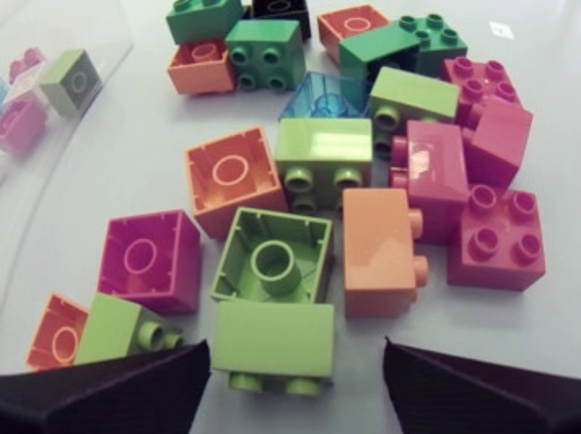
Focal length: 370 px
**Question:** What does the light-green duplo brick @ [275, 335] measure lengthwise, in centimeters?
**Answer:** roughly 3.1 cm

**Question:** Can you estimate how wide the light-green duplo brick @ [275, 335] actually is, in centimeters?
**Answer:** roughly 2.1 cm

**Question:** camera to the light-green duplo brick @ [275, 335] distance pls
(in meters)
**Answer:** roughly 0.093 m

